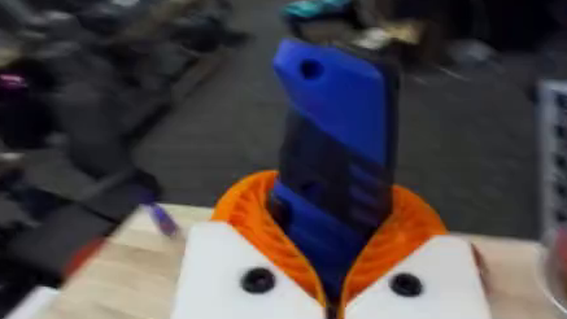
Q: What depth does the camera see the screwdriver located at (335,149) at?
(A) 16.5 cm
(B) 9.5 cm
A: (A) 16.5 cm
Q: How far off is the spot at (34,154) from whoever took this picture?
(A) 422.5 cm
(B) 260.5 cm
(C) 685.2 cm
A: (A) 422.5 cm
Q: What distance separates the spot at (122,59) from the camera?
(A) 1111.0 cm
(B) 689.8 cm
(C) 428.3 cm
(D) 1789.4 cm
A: (C) 428.3 cm
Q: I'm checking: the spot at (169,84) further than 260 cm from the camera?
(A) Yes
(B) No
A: (A) Yes
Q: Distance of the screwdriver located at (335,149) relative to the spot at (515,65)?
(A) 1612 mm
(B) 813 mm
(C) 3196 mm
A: (C) 3196 mm
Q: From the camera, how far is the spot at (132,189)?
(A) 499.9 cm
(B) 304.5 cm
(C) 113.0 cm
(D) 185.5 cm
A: (D) 185.5 cm
